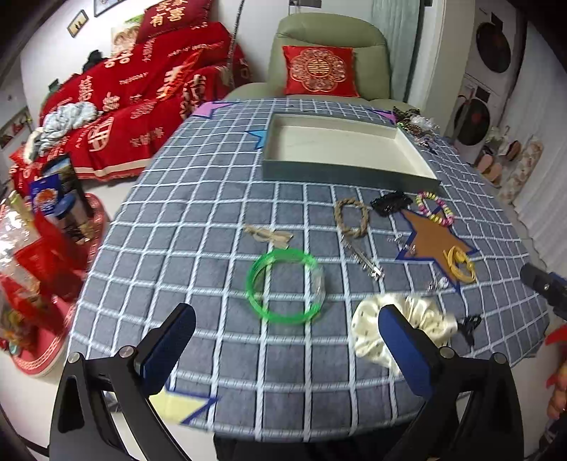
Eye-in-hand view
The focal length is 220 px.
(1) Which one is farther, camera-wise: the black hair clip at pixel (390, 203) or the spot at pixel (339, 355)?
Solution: the black hair clip at pixel (390, 203)
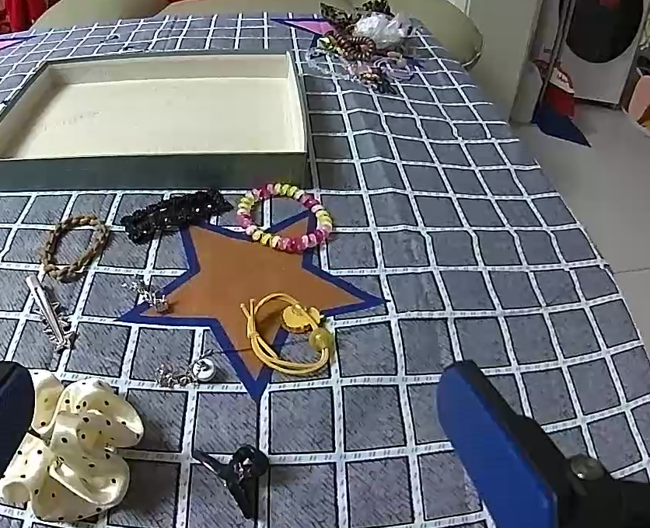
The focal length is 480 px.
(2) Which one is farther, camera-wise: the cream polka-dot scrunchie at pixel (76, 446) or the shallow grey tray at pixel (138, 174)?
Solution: the shallow grey tray
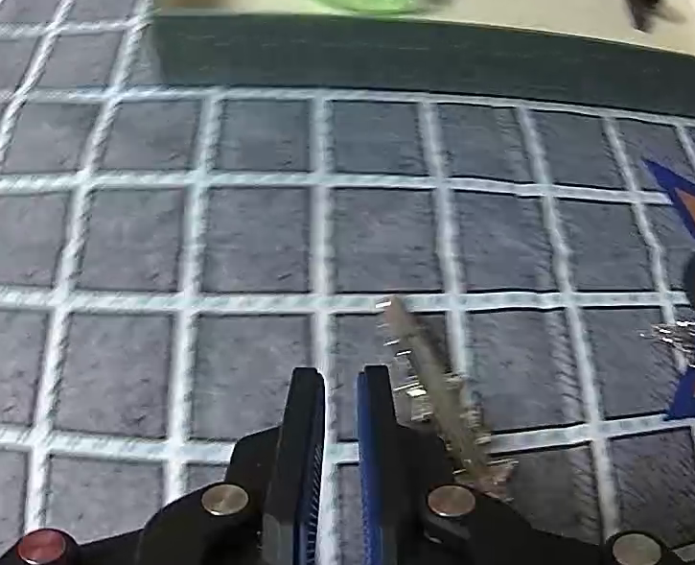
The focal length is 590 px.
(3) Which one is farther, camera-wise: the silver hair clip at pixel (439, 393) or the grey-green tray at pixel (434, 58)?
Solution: the grey-green tray
